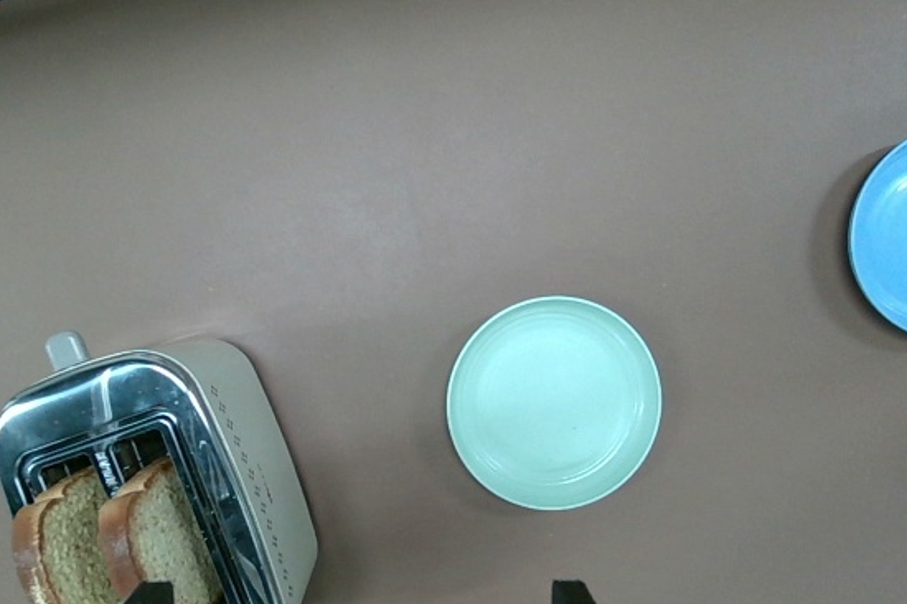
Q1. Is the toaster inside a full-height crop that spans from the image's right edge to the gripper?
A1. no

Q2. To approach the toaster from its side facing away from the gripper, should you come in from the right or left, in the camera's view?
A2. left

